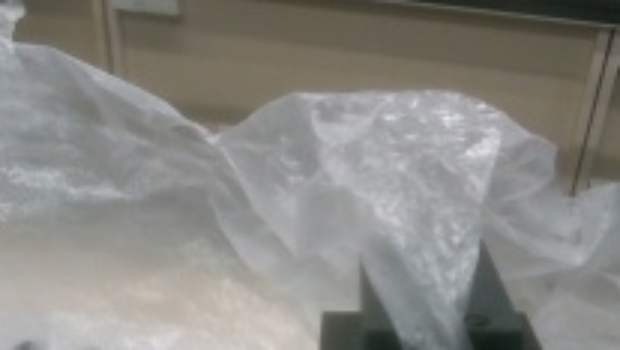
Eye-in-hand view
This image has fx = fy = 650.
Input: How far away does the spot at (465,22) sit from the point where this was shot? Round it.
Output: Approx. 147 cm.
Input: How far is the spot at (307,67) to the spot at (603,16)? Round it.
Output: Approx. 77 cm.
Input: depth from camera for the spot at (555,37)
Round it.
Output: Approx. 143 cm.
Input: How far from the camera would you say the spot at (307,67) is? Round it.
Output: Approx. 163 cm.
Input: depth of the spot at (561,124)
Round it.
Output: Approx. 151 cm.
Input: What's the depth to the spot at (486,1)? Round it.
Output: Approx. 107 cm.
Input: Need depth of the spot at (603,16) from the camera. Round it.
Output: Approx. 101 cm.
